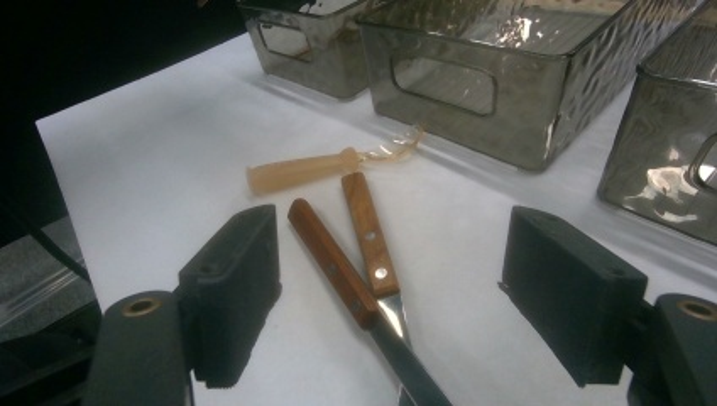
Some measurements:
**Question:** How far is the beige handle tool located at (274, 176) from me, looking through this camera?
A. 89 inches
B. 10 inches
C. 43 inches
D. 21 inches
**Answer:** B. 10 inches

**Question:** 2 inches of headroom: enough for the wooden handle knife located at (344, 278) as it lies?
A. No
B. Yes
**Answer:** B. Yes

